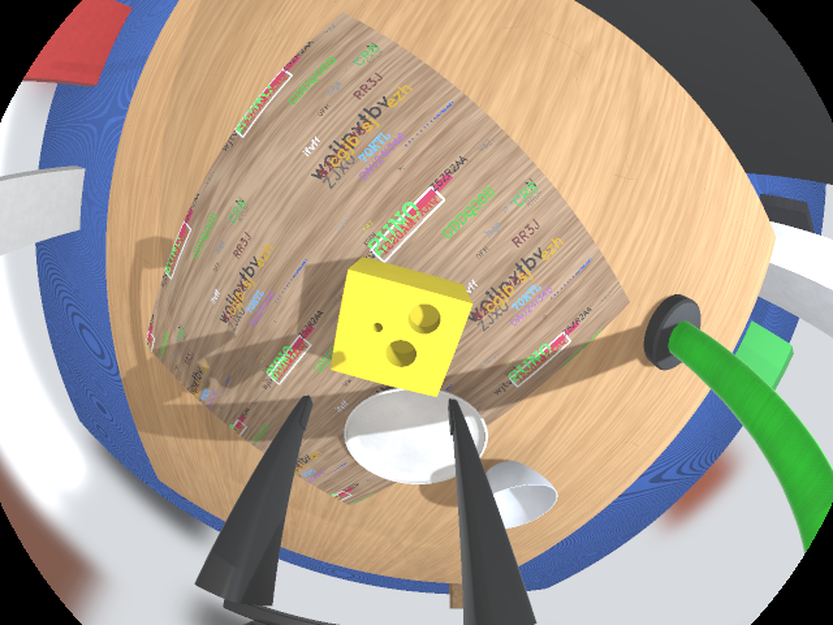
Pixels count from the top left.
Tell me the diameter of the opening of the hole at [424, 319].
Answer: 2 centimetres.
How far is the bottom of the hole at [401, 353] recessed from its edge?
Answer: 2 centimetres.
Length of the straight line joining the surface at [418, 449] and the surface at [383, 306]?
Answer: 20 centimetres.
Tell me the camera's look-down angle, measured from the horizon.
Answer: 69°.
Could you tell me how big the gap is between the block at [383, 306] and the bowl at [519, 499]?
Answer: 14 centimetres.
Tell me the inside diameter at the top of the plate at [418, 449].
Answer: 15 centimetres.
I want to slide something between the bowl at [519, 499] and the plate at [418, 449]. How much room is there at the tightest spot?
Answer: 2 centimetres.
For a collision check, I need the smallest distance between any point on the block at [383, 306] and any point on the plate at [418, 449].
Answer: 2 centimetres.
